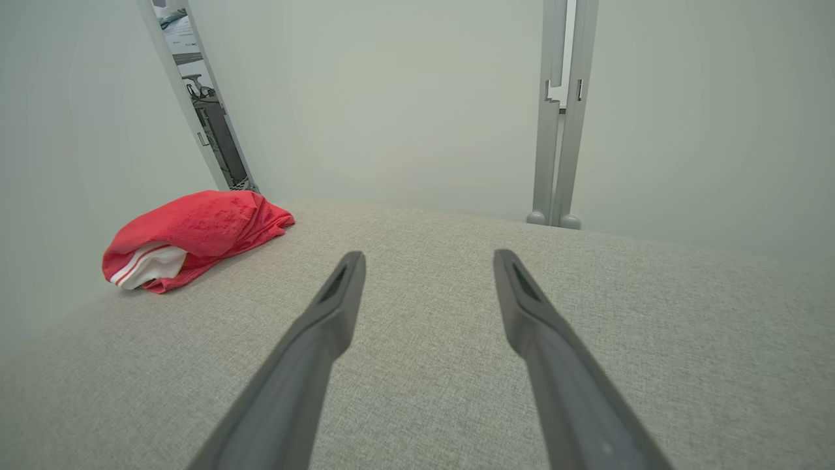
**Question:** I need the width of the garment. Answer in centimeters.
**Answer:** 9.3 cm

**Question:** Estimate how far from the lens the garment is. Answer in centimeters.
**Answer:** 36.3 cm

